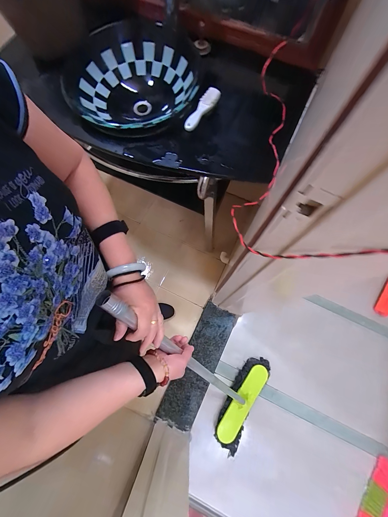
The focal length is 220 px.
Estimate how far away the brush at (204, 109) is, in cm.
64.1
